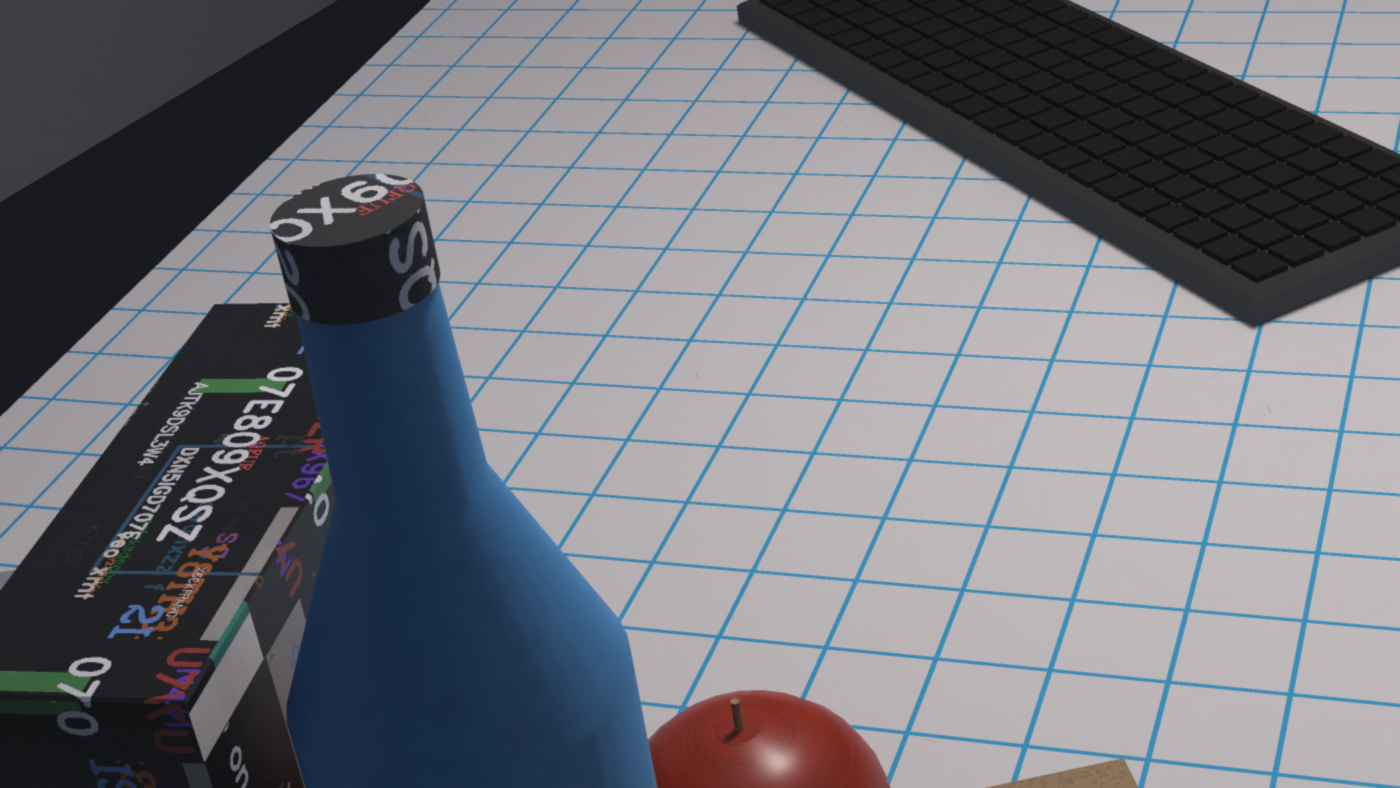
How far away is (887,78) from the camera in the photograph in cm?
116.6

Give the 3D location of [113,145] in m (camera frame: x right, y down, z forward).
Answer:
(-0.894, -0.379, 3.571)

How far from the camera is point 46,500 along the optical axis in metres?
0.96

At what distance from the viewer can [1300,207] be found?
3.246ft

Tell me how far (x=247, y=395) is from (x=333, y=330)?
156 mm

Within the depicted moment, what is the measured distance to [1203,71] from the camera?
43.95 inches

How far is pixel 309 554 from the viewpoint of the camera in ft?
1.81

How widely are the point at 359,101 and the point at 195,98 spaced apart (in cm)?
251.4

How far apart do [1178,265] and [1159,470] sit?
0.454 ft

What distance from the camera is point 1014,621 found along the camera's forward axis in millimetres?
803

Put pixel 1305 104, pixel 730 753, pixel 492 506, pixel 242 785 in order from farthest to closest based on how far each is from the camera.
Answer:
pixel 1305 104 → pixel 730 753 → pixel 242 785 → pixel 492 506

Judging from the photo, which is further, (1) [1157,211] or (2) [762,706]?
(1) [1157,211]

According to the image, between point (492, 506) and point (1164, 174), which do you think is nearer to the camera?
point (492, 506)

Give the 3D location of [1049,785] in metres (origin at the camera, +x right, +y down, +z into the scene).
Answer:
(0.090, 0.101, 0.602)

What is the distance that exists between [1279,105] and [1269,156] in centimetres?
5.2

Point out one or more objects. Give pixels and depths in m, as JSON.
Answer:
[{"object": "keyboard", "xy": [1120, 138], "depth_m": 1.070}]

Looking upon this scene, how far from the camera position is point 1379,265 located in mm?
962

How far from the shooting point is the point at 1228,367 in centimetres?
92.2
